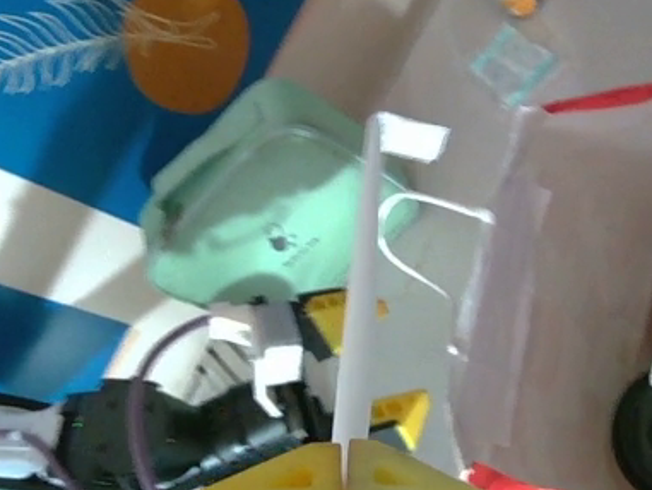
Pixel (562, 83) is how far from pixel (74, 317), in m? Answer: Just about 0.63 m.
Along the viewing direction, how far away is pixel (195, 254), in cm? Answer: Approximately 71 cm.
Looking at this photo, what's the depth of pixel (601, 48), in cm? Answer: 67 cm or so.
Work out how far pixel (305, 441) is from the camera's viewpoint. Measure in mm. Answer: Close to 467 mm.
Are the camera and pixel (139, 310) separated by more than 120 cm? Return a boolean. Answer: false
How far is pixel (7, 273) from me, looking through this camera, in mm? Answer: The camera is 771 mm from pixel (7, 273).
